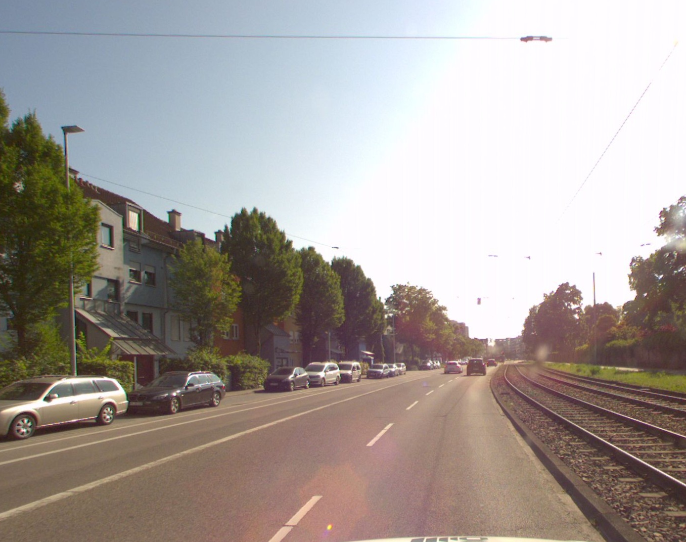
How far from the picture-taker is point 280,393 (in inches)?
1121

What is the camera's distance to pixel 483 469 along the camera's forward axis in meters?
5.99

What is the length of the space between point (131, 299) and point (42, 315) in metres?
10.1

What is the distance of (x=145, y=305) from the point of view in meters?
30.4

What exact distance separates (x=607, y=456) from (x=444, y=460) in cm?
246

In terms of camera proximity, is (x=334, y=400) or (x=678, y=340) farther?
(x=678, y=340)

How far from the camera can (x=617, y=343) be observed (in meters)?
47.1

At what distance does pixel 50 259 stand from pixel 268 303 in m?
17.5

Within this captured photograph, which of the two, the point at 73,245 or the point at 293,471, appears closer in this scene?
the point at 293,471

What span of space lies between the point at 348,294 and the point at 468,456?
49.8m

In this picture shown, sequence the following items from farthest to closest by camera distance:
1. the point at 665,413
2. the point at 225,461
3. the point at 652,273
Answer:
the point at 652,273, the point at 665,413, the point at 225,461

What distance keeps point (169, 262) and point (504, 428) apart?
82.9ft

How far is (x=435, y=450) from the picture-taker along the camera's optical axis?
24.4ft

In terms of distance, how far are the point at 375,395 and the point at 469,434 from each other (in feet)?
39.6

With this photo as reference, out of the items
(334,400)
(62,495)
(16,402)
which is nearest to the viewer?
(62,495)

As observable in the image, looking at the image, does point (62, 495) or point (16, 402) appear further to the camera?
point (16, 402)

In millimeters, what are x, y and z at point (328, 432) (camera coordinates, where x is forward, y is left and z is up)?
(9940, 282, -3340)

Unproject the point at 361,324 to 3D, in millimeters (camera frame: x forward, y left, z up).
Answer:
(55655, -2389, -6042)

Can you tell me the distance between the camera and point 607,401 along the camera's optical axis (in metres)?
13.9

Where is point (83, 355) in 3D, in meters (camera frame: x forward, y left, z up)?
(22.82, 10.68, -3.73)

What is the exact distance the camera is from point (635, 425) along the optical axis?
887 cm

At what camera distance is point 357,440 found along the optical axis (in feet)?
28.8

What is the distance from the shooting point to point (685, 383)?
51.8ft
